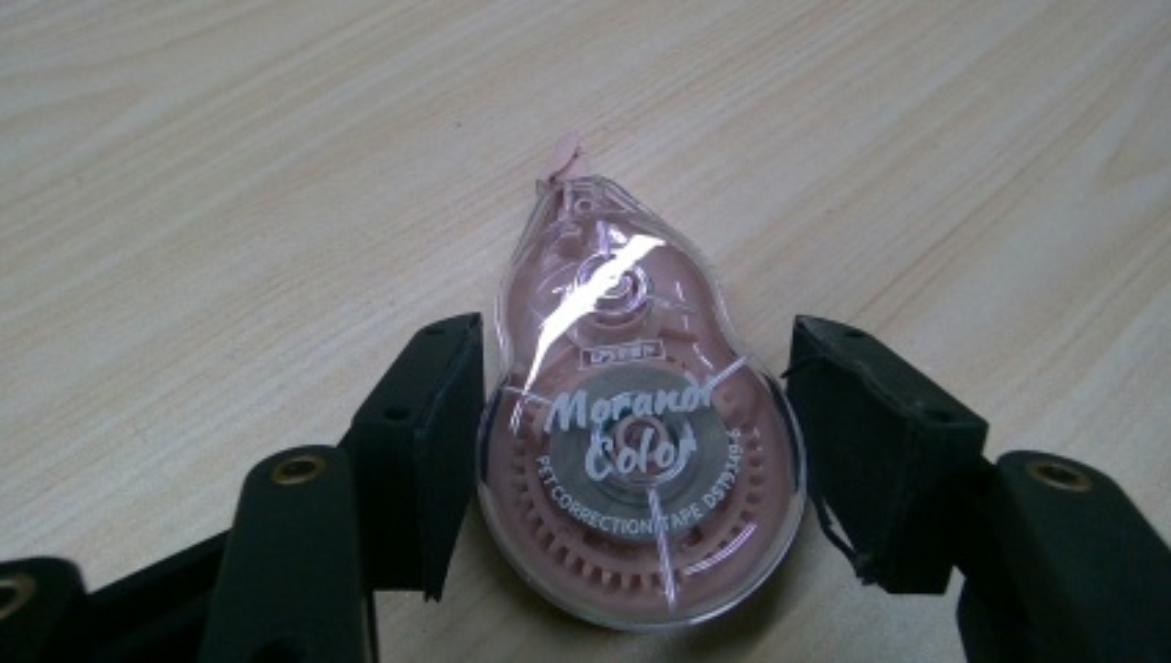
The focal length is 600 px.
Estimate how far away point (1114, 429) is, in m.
0.109
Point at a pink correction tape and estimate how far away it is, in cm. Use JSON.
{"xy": [639, 457], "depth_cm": 8.0}
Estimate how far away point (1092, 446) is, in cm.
10.8
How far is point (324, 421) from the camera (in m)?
0.112
